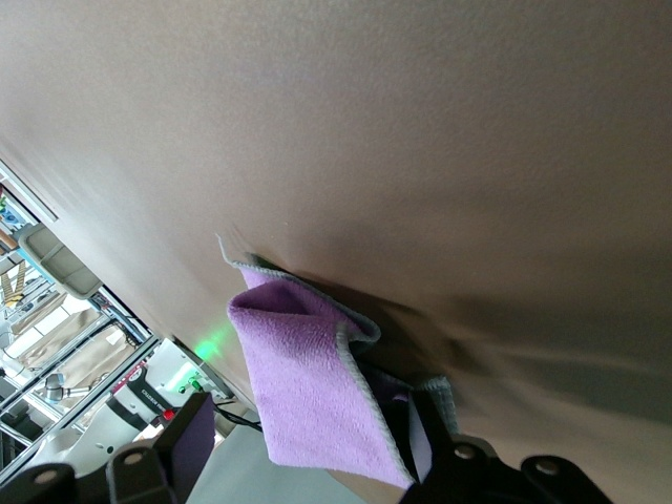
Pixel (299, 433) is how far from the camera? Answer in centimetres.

21.5 centimetres

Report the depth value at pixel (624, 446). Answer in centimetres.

13.9 centimetres

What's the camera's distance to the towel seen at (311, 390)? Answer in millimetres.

192 millimetres

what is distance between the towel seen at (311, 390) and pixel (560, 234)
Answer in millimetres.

135 millimetres

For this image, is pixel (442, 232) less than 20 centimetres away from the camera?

yes

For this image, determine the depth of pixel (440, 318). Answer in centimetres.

15.9 centimetres

